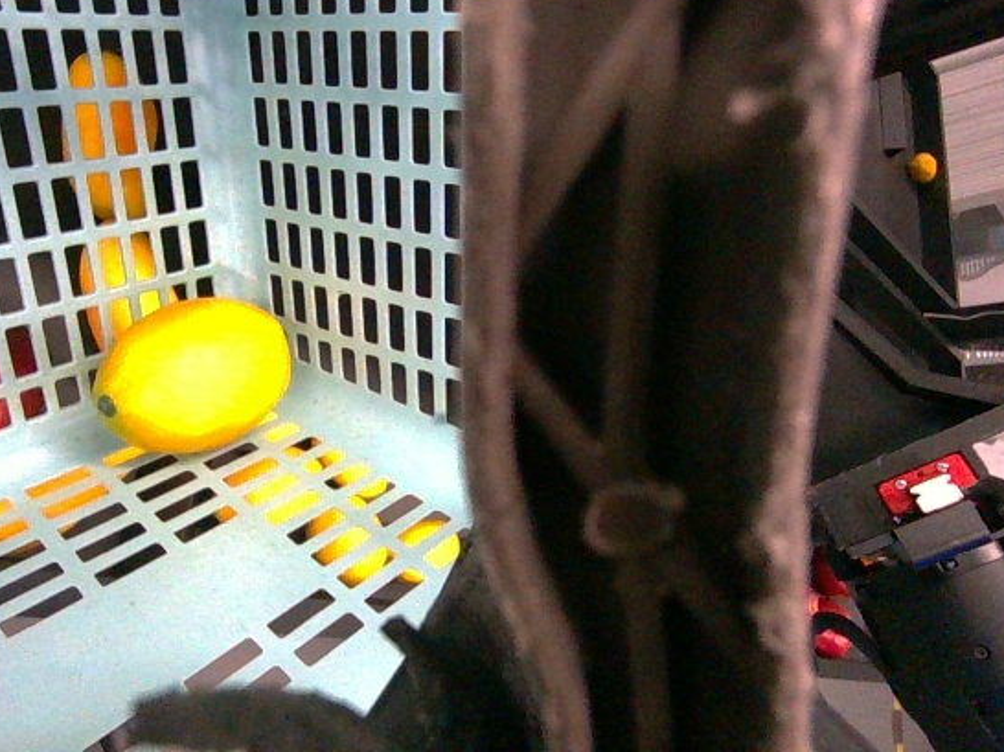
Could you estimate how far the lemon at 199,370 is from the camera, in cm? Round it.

30

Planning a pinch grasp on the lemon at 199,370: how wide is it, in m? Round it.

0.08

